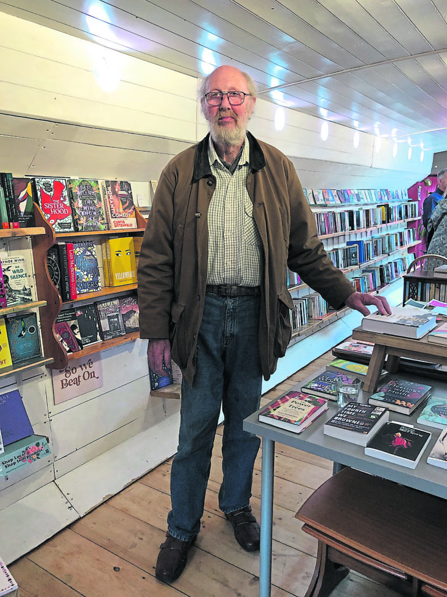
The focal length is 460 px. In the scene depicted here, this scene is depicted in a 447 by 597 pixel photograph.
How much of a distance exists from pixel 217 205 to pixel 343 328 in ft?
12.4

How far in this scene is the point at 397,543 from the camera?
4.08 feet

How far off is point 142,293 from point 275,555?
122 cm

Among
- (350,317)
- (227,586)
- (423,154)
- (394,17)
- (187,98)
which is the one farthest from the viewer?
(423,154)

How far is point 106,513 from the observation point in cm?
219

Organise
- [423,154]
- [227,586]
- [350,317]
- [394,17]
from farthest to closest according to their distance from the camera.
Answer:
1. [423,154]
2. [350,317]
3. [394,17]
4. [227,586]

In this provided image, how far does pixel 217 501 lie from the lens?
2.26m

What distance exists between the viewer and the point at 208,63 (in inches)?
94.8

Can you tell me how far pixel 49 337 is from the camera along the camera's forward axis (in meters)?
2.14

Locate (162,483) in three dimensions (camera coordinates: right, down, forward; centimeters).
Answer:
(-32, 97, 243)

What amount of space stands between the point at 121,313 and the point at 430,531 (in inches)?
72.1

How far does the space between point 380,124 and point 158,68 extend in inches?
119

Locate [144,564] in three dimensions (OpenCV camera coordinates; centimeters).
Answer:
(-32, 108, 187)

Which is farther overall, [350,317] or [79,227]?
[350,317]

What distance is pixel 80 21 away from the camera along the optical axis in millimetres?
1767

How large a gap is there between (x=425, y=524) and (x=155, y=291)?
1.13m

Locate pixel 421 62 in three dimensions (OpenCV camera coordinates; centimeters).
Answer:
(117, -138, 271)

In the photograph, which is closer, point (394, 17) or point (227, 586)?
point (227, 586)

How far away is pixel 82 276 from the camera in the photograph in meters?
2.32

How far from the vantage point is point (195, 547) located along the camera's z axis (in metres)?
1.96

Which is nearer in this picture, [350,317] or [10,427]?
[10,427]

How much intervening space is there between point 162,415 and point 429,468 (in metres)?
1.95

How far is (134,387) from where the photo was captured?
2699 mm
